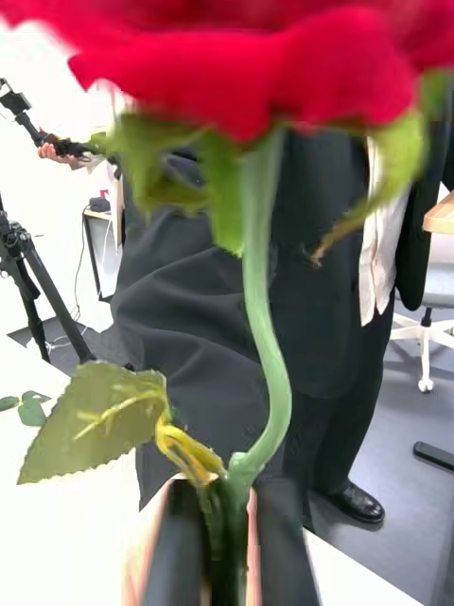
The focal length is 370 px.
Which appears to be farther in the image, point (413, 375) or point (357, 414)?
point (413, 375)

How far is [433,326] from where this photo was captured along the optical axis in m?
2.00

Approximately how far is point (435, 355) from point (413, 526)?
3.675 feet

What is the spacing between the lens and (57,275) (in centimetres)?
251.0

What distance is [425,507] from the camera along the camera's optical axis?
125.4 cm

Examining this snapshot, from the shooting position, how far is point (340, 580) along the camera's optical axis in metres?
0.39

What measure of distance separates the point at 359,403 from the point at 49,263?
2.15 meters

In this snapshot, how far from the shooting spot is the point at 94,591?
38.7 centimetres

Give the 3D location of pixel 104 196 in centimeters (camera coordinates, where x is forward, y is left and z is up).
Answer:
(257.8, 81.8, 75.0)

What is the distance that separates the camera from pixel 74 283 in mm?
2566

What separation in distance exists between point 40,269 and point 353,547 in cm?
129.0

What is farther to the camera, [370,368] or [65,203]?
[65,203]

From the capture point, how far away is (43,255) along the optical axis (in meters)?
2.40

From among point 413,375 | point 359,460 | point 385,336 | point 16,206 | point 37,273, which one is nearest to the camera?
point 385,336

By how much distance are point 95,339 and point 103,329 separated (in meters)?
0.11

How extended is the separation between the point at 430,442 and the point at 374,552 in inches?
22.53

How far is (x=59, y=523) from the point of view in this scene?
457 millimetres

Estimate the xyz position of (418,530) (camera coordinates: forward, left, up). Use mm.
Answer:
(1187, -634, -731)

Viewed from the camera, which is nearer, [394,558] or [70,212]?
[394,558]

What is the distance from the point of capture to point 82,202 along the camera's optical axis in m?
2.50

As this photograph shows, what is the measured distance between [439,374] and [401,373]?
0.19m

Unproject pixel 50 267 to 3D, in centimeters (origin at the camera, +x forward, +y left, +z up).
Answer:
(246.2, 114.0, 24.5)

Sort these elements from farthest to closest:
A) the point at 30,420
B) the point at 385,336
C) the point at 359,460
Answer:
the point at 359,460 > the point at 385,336 > the point at 30,420
